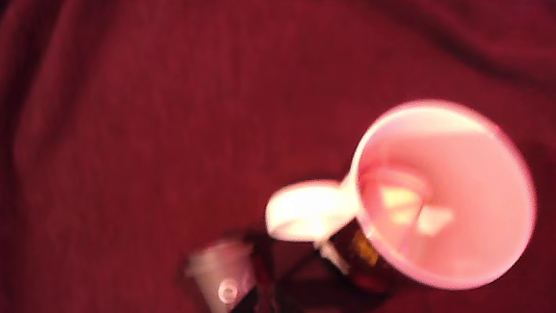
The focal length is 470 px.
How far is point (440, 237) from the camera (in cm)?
24.9
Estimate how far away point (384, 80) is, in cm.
30.7
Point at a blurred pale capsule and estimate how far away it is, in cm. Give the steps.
Pixel: (221, 276)
Opposite edges: (201, 290), (250, 260)
Span in pixels = √((250 − 201)² + (290 − 260)²) = 57 px
True span ≈ 2.9 cm
Depth = focal length × true span / span in pixels = 470 × 2.9 / 57 = 23.9 cm
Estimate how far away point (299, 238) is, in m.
0.242
